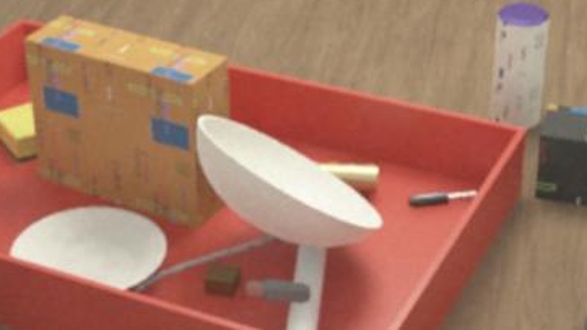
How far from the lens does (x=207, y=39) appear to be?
5.608 ft

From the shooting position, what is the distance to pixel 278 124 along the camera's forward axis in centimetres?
149.3

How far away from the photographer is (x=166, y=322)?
1136 mm

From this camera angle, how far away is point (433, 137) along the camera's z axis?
141.5cm

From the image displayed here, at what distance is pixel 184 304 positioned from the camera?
124.9 cm

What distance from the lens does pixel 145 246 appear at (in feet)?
4.281

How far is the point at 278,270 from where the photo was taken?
4.243 ft

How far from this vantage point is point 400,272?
129.1 centimetres

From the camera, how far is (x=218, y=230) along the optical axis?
1.350m
